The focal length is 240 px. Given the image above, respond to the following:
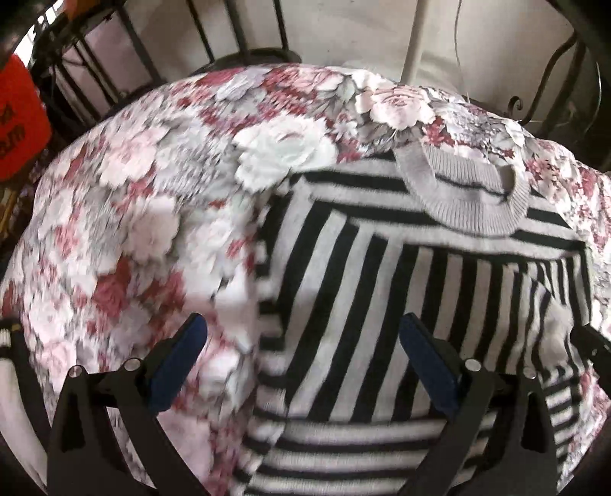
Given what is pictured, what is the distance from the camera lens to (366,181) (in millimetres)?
183

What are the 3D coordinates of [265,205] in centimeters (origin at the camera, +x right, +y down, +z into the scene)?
(-3.0, -3.7, 19.3)

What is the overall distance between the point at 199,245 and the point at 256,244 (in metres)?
0.049

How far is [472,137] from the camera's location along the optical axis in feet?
0.606

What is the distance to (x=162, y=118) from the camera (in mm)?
206

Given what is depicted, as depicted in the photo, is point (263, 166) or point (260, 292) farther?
point (263, 166)

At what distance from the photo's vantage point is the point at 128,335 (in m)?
0.160

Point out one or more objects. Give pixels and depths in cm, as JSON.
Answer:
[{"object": "floral cloth", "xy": [134, 198], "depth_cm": 19.0}, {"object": "striped sweater", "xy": [420, 290], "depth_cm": 15.4}]

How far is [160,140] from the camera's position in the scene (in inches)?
7.90

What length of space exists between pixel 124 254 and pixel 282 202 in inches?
6.29

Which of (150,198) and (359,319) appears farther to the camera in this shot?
(150,198)

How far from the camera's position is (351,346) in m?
0.143

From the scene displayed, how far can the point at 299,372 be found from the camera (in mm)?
140

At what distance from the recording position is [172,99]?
0.210m

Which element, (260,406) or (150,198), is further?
(150,198)

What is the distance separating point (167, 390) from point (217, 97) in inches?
10.62

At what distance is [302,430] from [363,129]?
25.6 cm

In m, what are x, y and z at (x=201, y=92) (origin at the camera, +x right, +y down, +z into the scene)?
(-0.118, -0.184, 0.210)
